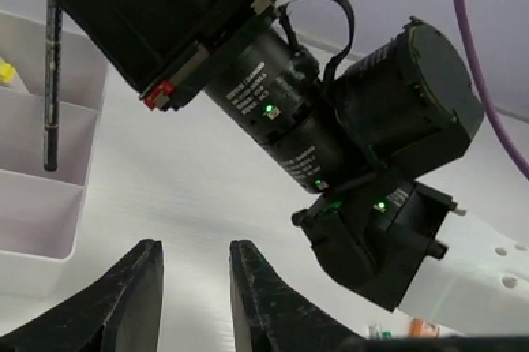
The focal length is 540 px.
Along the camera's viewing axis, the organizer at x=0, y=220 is 38.7 centimeters out.
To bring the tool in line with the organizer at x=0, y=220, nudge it left.
